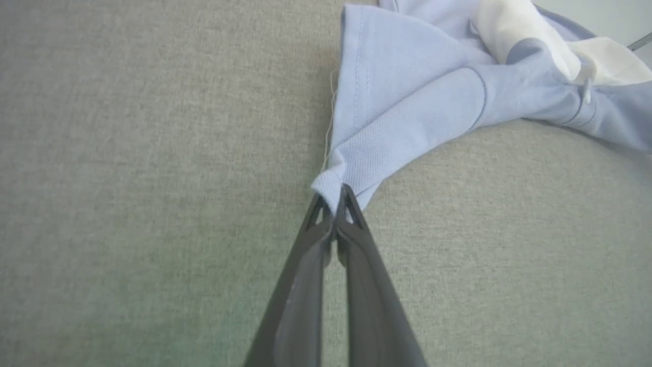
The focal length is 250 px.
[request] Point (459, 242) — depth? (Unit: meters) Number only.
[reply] 0.149
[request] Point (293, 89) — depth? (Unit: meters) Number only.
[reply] 0.145
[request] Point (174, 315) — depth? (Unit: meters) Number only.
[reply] 0.103
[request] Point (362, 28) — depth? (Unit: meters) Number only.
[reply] 0.135
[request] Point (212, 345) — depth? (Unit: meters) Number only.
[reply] 0.104
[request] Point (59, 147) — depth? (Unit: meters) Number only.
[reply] 0.107
